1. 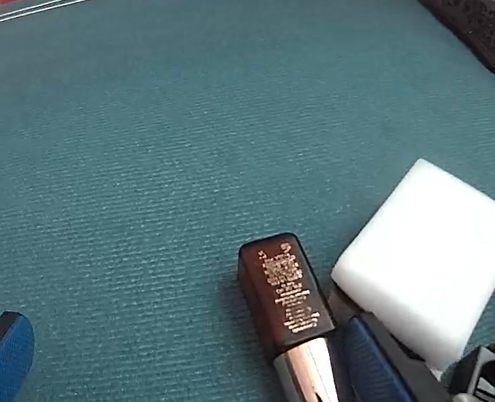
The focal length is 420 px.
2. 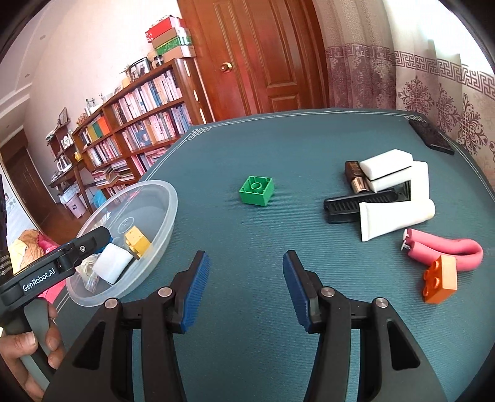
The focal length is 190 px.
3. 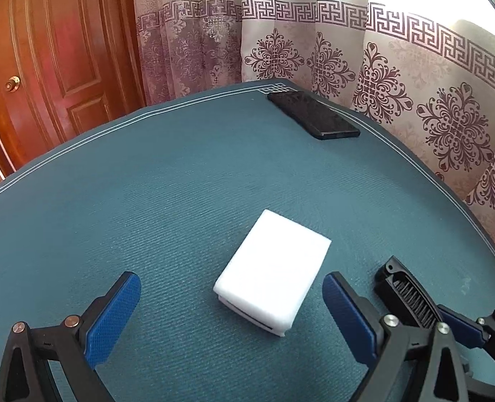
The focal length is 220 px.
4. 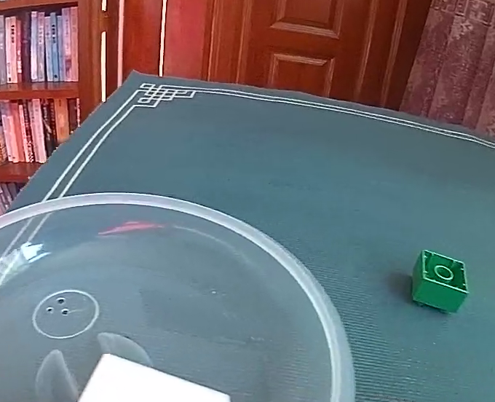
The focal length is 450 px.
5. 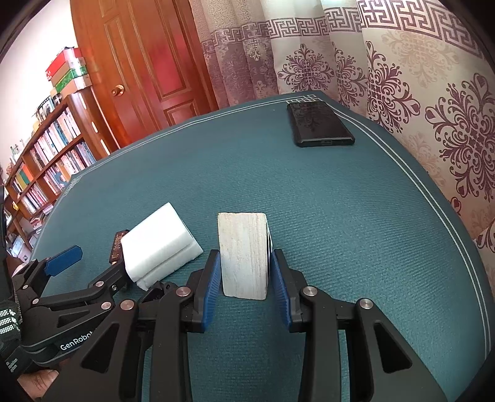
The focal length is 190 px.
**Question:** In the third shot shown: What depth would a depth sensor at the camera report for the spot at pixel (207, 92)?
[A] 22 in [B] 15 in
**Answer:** B

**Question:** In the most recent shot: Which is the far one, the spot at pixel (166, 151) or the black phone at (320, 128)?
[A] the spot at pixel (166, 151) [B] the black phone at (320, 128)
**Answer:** A

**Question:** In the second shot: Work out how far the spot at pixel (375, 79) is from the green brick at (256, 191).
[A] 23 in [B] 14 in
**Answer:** A

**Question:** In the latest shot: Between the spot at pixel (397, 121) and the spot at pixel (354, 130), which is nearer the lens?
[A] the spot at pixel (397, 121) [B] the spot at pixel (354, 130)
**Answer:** A

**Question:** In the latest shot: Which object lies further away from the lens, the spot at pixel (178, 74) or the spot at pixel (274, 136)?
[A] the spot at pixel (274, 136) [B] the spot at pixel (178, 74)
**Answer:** B

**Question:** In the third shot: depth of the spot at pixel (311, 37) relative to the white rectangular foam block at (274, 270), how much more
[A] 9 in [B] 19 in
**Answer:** A

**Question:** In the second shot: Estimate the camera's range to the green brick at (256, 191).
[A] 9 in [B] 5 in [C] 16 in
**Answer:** A

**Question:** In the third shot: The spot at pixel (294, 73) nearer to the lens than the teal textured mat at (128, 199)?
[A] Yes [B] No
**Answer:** B

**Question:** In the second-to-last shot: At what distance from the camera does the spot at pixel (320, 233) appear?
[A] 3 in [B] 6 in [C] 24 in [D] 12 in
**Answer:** D

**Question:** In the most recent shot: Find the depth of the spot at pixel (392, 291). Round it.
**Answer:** 3 in

